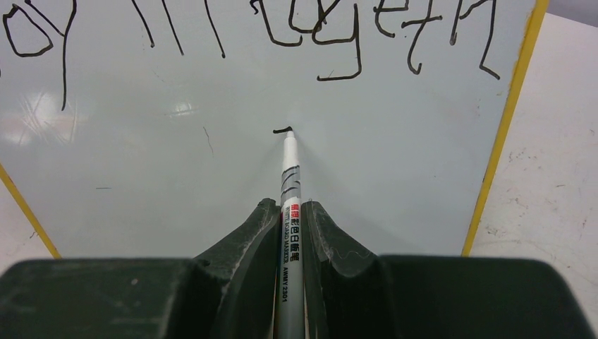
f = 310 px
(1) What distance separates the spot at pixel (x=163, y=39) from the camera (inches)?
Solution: 6.7
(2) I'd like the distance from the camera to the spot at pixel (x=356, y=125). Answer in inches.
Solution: 7.5
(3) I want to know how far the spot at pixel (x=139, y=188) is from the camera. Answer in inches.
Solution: 8.8
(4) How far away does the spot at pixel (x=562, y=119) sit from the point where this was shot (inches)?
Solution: 13.5
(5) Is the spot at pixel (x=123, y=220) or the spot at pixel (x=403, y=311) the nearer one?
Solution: spot at pixel (x=403, y=311)
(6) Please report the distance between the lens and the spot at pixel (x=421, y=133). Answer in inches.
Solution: 7.5
